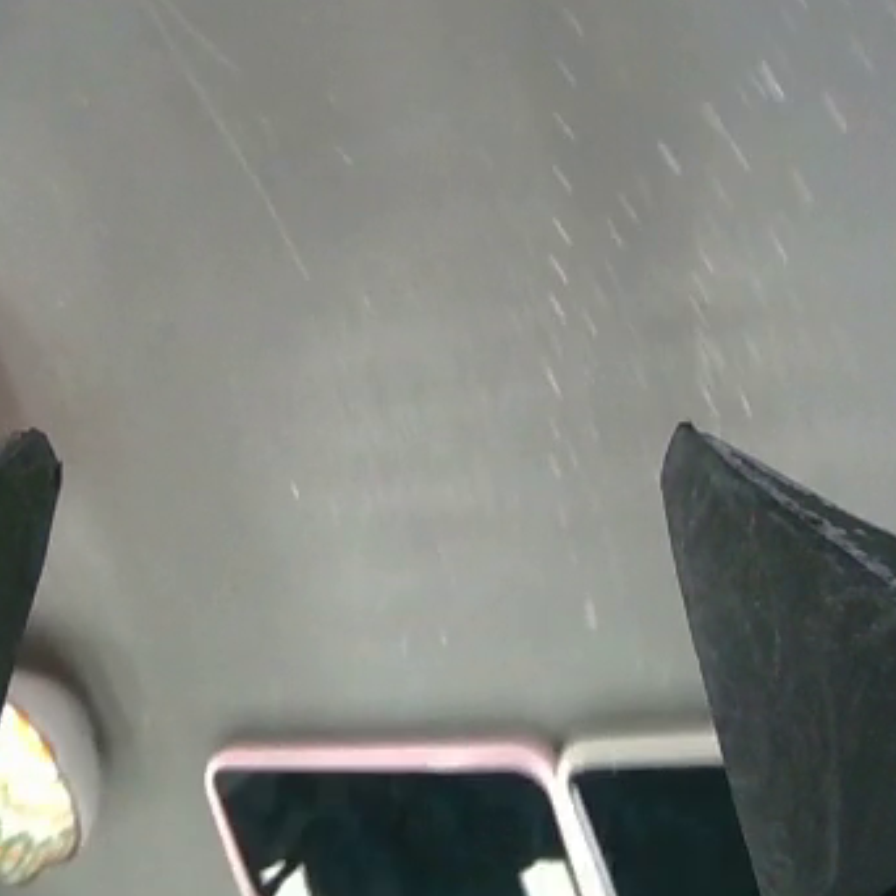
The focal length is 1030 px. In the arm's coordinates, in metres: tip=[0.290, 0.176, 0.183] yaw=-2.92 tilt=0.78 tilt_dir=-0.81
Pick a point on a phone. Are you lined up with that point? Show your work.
Phone: pixel (370, 837)
Going straight down, the gripper lands at: (633, 263)
Error right in the picture ~ -0.083 m
Error up in the picture ~ -0.223 m
Picture right, in the arm's axes = (cos(yaw), sin(yaw)) = (cos(-2.92), sin(-2.92)) = (-0.976, -0.220)
Picture up, in the arm's axes = (-sin(yaw), cos(yaw)) = (0.220, -0.976)
Move = error right * picture right + error up * picture up = -0.083 * (-0.976, -0.220) + (-0.223) * (0.220, -0.976) = (0.032, 0.236) m
Target = tip + move = (0.290, 0.176) + (0.032, 0.236) = (0.322, 0.412) m
Length of the move = sqrt(0.032**2 + 0.236**2) = 0.238 m
Lined up (within 0.02 m)? 0.238 >= 0.02, so no
